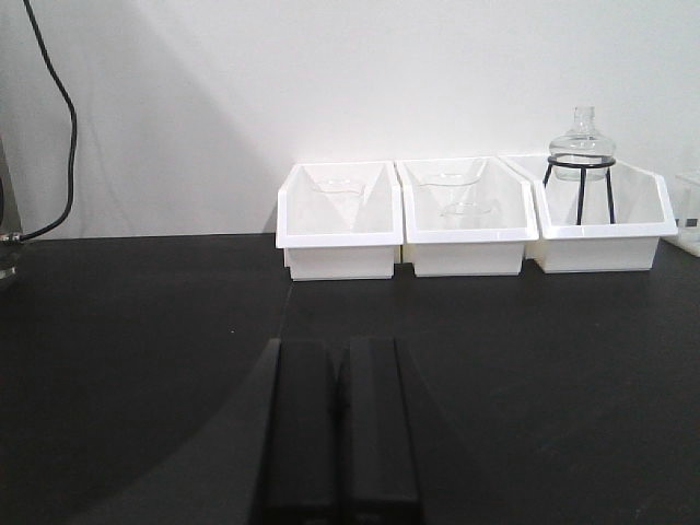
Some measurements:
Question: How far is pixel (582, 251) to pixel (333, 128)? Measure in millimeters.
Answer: ~390 millimeters

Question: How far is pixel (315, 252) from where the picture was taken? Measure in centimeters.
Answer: That's 66.2 centimeters.

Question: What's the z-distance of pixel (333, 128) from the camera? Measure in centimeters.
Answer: Looks like 82.3 centimeters.

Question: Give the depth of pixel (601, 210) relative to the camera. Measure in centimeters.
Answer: I'd estimate 71.7 centimeters.

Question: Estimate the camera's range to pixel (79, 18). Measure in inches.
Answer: Estimated at 30.5 inches.

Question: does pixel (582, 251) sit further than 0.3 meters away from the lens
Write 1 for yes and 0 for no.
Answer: 1

